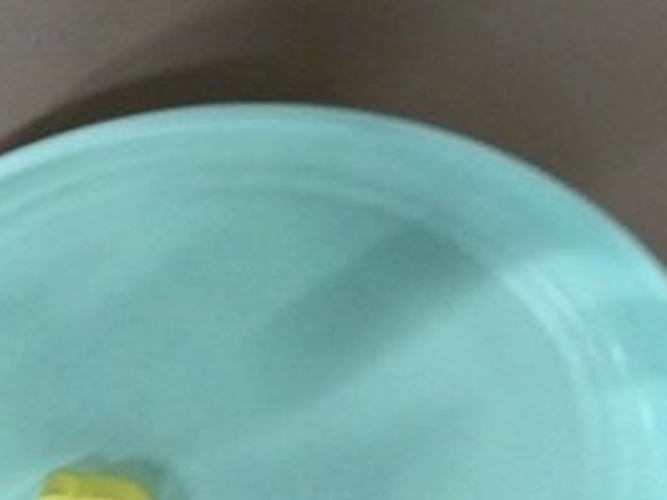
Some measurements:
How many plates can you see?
just one

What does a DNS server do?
turns domain names into IP addresses

How far back from the lens is pixel (518, 123)?
Approximately 186 millimetres.

Find the distance between the green plate at (561, 440) and the camera.
That's 206 millimetres.

Quick one: depth of pixel (592, 156)?
It's roughly 192 millimetres from the lens.

What's the camera's distance to pixel (379, 64)?
The camera is 177 millimetres from pixel (379, 64).

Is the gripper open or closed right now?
Can't tell, the gripper isn't visible in this photo.

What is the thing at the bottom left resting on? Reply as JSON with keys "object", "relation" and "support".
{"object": "yellow thing", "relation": "on", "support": "plate"}

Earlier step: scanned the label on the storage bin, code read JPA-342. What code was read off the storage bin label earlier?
JPA-342

